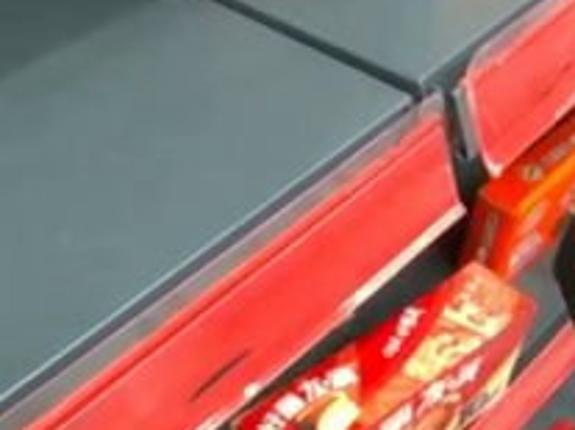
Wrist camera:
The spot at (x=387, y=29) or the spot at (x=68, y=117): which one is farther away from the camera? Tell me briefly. Farther: the spot at (x=387, y=29)
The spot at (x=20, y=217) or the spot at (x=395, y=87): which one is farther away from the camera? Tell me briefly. Farther: the spot at (x=395, y=87)
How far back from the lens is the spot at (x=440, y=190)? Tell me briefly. Maybe 13.5 in.
